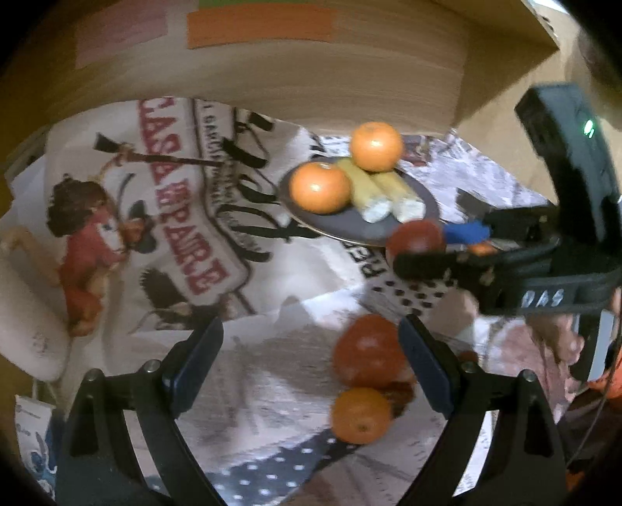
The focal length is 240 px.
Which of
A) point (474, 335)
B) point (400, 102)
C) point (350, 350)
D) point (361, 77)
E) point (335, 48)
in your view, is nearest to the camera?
point (350, 350)

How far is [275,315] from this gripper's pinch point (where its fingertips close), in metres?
0.056

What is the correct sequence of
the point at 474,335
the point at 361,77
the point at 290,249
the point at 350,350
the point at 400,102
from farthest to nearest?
the point at 400,102 → the point at 361,77 → the point at 290,249 → the point at 474,335 → the point at 350,350

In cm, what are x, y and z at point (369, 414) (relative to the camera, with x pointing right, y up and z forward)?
(3.0, -8.3, 9.8)

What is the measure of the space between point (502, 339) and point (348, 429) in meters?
0.160

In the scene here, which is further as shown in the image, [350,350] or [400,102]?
[400,102]

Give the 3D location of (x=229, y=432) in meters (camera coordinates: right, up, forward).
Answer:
(-0.048, -0.107, 0.105)

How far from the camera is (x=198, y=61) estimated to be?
21.8 centimetres

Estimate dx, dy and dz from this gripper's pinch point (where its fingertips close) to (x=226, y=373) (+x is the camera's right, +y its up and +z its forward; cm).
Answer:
(-5.7, -4.7, 0.7)

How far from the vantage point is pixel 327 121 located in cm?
35.5

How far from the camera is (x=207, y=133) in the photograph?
20.4 centimetres

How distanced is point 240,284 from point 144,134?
173 mm

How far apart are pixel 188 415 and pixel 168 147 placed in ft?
0.751

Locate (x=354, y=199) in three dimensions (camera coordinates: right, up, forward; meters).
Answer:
(0.046, 0.055, 0.249)

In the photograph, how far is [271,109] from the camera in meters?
0.311

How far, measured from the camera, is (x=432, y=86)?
0.347 m

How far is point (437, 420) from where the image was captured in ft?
0.367

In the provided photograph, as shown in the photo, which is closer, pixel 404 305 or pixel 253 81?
pixel 404 305

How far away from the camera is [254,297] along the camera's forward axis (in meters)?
0.188

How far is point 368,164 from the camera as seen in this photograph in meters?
0.256

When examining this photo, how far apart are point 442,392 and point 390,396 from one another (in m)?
0.081

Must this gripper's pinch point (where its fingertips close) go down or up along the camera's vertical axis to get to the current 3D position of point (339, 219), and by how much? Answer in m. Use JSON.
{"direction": "up", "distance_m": 0.067}

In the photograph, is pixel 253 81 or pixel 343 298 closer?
pixel 343 298

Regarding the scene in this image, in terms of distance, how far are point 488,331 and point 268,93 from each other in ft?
1.291

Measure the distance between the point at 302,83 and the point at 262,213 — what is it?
0.216 metres

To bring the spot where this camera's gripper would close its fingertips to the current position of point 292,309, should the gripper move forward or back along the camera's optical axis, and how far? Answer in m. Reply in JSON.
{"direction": "forward", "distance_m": 0.052}

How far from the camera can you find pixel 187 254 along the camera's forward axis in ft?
0.699
